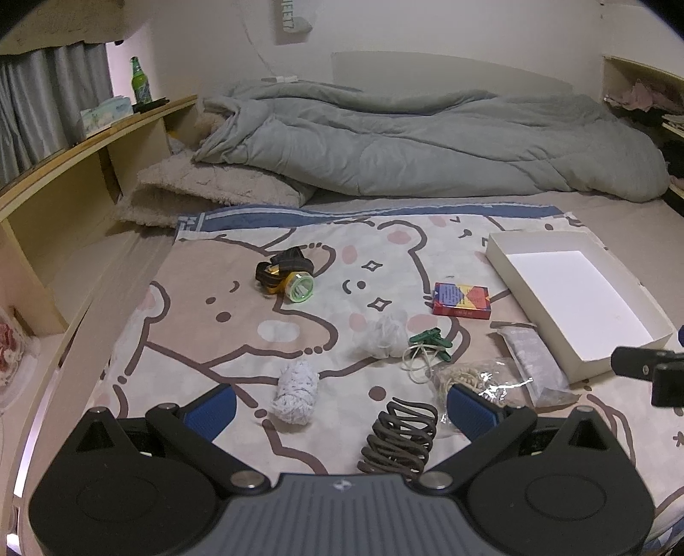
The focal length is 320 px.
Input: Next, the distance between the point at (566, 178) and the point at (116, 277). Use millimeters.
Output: 1308 mm
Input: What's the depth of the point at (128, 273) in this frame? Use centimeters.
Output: 58.6 cm
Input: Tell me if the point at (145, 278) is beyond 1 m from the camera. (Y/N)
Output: N
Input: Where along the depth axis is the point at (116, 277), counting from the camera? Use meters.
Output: 0.576 m
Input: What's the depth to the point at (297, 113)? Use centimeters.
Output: 78.6 cm
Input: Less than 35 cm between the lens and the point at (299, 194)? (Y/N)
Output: N
